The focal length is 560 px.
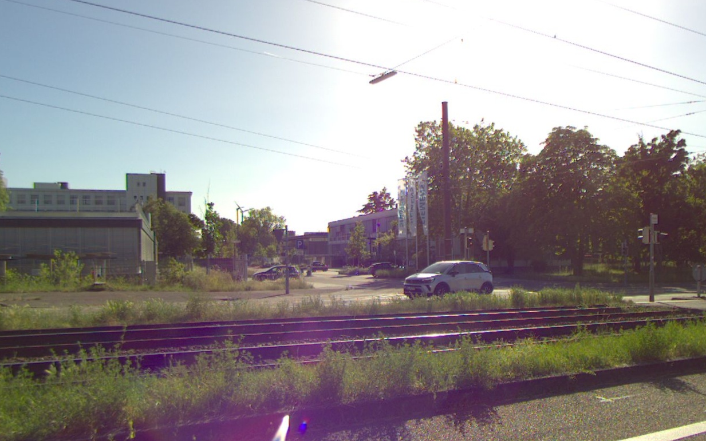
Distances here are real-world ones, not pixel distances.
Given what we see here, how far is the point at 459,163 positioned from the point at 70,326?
52.5m

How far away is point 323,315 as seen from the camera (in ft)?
44.3

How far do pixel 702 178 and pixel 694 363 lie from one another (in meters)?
46.4

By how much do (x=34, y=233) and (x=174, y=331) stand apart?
122 feet

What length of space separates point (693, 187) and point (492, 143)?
70.3 feet

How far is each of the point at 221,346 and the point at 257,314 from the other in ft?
14.7

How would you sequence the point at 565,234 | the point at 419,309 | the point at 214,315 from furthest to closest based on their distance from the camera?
the point at 565,234
the point at 419,309
the point at 214,315

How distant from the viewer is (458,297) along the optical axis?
1604 cm

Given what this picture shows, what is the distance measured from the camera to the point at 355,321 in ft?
42.7

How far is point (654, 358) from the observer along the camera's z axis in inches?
287

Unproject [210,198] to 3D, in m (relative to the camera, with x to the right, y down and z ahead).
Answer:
(-8.20, -1.19, 32.87)

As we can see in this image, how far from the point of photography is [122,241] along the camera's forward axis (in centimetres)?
4416

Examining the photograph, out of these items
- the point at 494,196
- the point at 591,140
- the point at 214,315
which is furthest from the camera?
the point at 494,196

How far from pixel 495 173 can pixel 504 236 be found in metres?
16.0

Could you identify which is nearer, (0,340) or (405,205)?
(0,340)

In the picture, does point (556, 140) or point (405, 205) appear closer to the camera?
point (556, 140)

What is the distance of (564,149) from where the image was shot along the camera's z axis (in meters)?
47.5

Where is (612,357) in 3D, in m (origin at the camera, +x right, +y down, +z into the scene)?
(3.36, 1.71, 7.15)

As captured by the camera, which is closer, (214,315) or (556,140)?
(214,315)

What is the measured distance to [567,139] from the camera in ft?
158

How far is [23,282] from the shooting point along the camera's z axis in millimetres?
22642

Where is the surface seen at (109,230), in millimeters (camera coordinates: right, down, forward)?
(-18794, 806, 43915)

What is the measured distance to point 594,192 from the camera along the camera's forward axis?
4470cm
